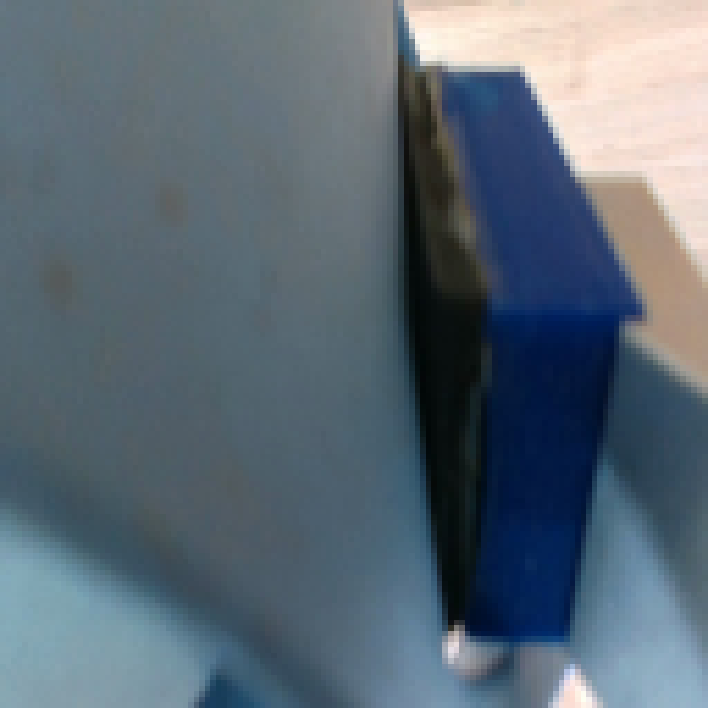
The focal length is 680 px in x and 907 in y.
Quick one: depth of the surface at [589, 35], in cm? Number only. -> 34.6
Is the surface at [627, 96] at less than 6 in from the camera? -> no
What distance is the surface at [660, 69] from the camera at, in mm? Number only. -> 340
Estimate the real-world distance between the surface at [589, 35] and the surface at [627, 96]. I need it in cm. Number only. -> 3.0
